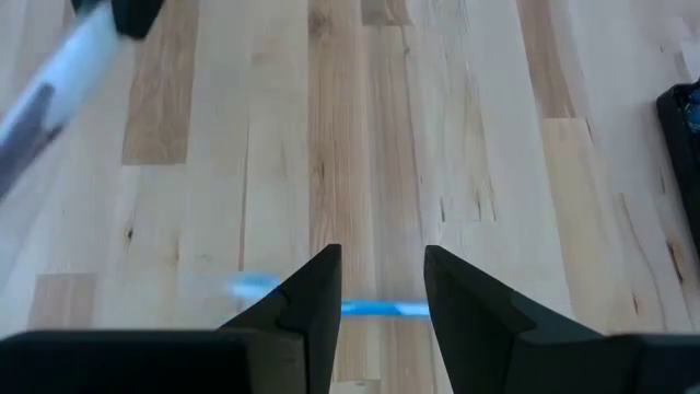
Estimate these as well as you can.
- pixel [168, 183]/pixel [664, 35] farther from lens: Pixel [664, 35].
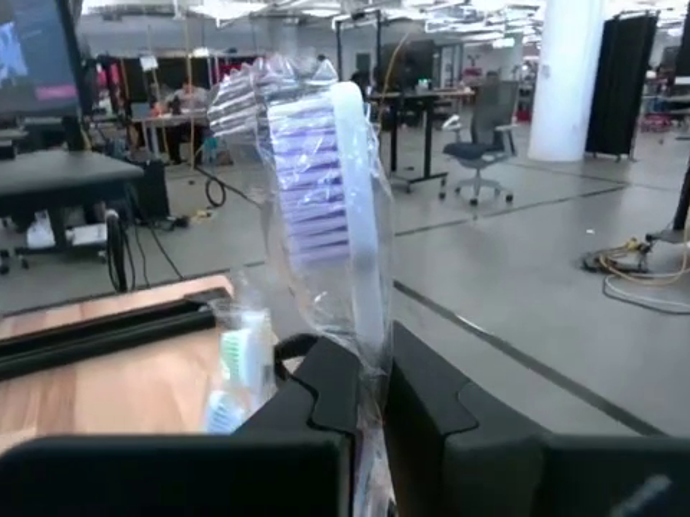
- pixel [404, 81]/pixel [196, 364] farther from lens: Pixel [404, 81].
